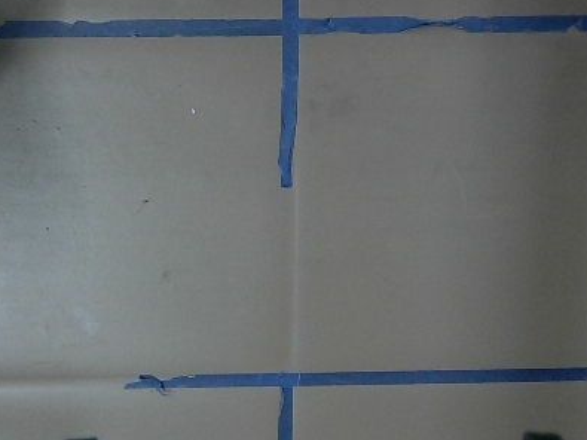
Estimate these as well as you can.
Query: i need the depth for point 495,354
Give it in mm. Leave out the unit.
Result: 490
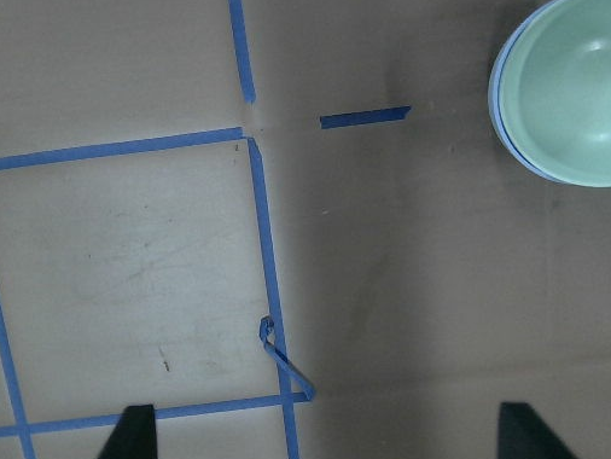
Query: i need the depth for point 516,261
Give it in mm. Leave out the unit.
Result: 487
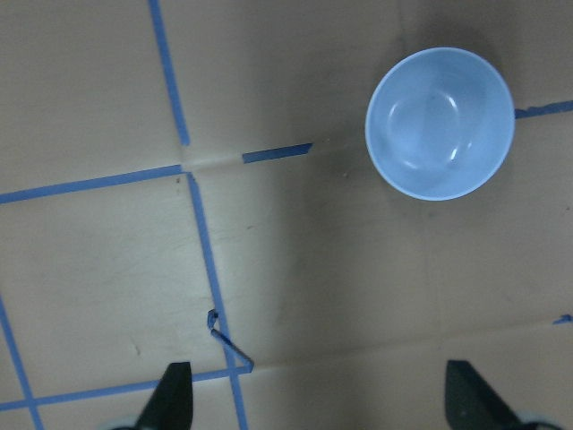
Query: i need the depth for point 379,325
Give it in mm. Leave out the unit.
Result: 474
